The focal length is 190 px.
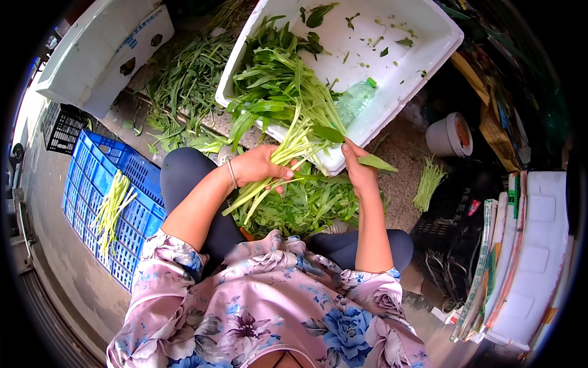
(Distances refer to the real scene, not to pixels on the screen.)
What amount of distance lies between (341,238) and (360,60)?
1.940 ft

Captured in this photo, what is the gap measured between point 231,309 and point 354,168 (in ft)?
1.042

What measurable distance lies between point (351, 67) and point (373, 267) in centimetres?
57.8

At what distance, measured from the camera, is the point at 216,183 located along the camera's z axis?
0.284 metres

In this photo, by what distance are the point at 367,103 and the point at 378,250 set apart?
0.464 meters

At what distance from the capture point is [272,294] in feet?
0.792

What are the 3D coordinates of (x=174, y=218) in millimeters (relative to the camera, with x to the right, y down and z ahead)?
(-199, 42, 263)

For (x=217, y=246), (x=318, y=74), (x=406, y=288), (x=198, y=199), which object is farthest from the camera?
(x=406, y=288)

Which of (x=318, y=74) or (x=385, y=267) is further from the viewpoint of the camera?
(x=318, y=74)

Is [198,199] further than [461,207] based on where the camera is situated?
No

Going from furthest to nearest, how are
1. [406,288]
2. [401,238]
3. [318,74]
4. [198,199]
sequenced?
[406,288] → [318,74] → [401,238] → [198,199]

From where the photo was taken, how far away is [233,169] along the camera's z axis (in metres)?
0.296

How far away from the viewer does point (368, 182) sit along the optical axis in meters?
0.342

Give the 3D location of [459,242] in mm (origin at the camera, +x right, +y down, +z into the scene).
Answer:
(587, 179, 461)

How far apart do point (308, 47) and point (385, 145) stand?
51.5 centimetres

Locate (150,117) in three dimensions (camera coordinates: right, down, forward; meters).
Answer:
(-0.705, -0.363, 0.659)

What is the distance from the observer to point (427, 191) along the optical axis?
73.3cm

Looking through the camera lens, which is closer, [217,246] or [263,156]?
[263,156]

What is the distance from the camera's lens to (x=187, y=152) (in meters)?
0.293

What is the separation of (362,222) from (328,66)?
0.498 metres

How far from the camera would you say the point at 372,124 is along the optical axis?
41.4cm

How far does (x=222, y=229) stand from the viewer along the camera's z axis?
38.2cm

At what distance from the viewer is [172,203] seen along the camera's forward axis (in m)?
0.309
